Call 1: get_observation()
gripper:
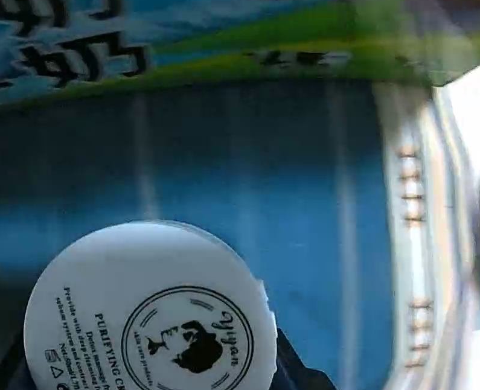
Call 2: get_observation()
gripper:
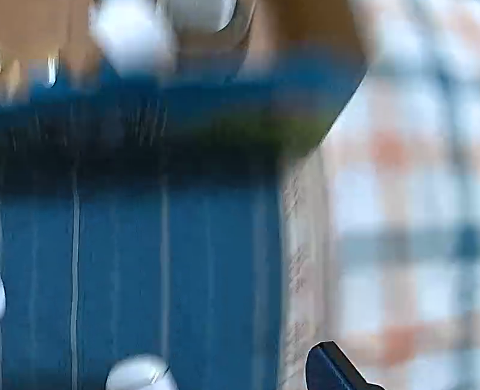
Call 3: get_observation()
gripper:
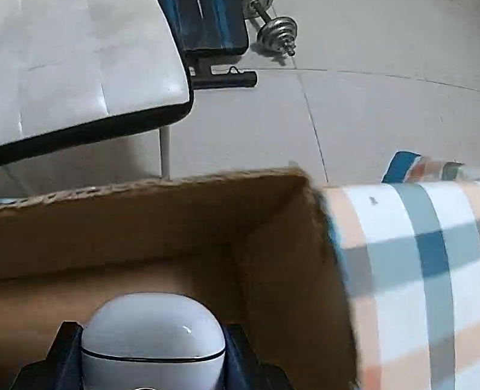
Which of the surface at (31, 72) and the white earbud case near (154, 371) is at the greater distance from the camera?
surface at (31, 72)
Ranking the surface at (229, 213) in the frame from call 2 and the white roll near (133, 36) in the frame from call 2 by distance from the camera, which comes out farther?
surface at (229, 213) in the frame from call 2
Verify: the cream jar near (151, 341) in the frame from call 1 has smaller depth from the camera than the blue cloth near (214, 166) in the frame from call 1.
yep
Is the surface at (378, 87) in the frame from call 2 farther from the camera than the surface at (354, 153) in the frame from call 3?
nope
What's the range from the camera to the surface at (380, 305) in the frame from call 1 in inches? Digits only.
4.9
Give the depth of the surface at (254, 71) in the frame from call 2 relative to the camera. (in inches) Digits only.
6.6
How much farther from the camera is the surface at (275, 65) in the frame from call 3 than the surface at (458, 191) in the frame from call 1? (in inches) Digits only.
39.6
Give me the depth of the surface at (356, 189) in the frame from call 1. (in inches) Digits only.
5.0
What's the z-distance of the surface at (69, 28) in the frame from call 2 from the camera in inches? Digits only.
11.2
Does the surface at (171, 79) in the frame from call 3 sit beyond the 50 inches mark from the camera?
nope
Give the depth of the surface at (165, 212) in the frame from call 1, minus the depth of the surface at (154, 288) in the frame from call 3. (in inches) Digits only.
-2.6
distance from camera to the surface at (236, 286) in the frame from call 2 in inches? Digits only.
9.8
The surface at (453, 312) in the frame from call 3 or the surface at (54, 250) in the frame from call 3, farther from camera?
surface at (453, 312) in the frame from call 3
